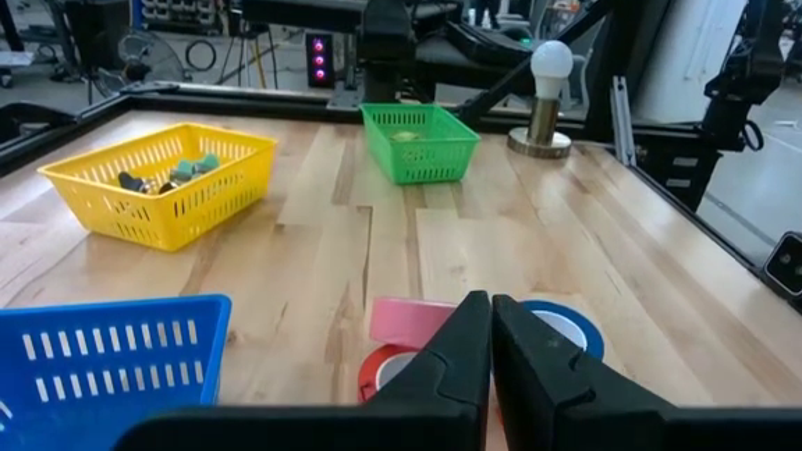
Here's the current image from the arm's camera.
**Along the line the hand is pointing, how far ahead of the fingertips does the blue roll lie in inches?**
Around 5.4 inches.

**In the left-right direction, how far is the green basket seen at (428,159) from the fingers in inches?**
Left 1.5 inches.

**tcp to the green basket along the approach axis, how far
(Unit: inches)**
Around 16.9 inches.

**Determine the lateral and vertical displacement of the end effector required to align it with the blue roll in the gripper frame. (Unit: inches)**
Right 2.2 inches, down 3.1 inches.

